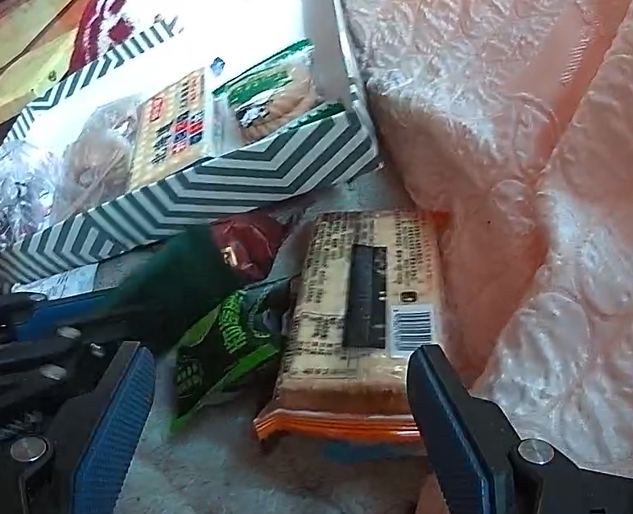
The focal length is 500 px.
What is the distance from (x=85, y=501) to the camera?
68mm

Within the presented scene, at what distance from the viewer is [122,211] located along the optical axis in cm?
22.9

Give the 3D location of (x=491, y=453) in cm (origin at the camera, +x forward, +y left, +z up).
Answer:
(7.9, -3.1, -3.4)

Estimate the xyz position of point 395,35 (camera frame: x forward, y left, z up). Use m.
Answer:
(0.275, -0.049, 0.132)

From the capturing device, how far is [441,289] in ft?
0.602

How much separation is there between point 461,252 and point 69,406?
164mm

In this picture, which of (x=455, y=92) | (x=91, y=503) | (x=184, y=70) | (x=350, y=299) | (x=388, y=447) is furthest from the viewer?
(x=184, y=70)

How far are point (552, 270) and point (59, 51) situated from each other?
644 mm

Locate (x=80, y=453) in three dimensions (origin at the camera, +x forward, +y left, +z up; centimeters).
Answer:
(7.4, 4.0, -3.5)

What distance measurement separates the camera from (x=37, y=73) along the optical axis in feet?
1.713

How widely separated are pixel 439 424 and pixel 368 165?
0.138 m

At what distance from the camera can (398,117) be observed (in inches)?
9.39

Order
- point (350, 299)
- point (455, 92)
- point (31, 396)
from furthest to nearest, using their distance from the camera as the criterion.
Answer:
1. point (455, 92)
2. point (350, 299)
3. point (31, 396)

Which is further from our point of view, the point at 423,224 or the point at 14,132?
the point at 14,132

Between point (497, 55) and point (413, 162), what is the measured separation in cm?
6.7

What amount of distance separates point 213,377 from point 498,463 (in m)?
0.124

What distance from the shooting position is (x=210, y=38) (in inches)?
14.17

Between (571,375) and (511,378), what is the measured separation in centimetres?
1.6

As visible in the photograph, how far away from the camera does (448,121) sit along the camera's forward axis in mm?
199

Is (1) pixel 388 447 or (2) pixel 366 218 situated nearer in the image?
(1) pixel 388 447

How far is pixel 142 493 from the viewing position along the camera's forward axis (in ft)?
0.591

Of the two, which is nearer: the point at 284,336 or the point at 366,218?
the point at 284,336

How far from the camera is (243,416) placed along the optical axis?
0.199 metres
